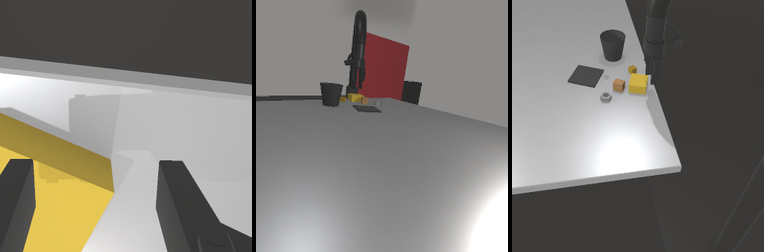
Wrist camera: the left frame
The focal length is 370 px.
What's the depth to the spot at pixel (102, 231)? Reply in plain English.
Answer: About 20.2 centimetres from the camera.
Check whether the block near (58, 182) lies at a greater depth than the spot at pixel (227, 62). Reply YES or NO.
Answer: NO
If I'm looking through this camera, how far away is the spot at pixel (56, 80)? Reply in plain English.
Answer: Looks like 16.9 centimetres.
From this vantage point, how far off is the spot at pixel (188, 57)? Reply in plain English.
Answer: I'd say 98.7 centimetres.
How far away from the viewer does the spot at pixel (238, 161) sit? Reply in plain English.
Answer: 19.3 centimetres from the camera.
From where this photo was taken, how far away is the spot at pixel (91, 206)? Reply in plain English.
Answer: The depth is 15.8 centimetres.
Range to the spot at pixel (159, 75)? Reply in plain English.
Answer: I'd estimate 19.9 centimetres.
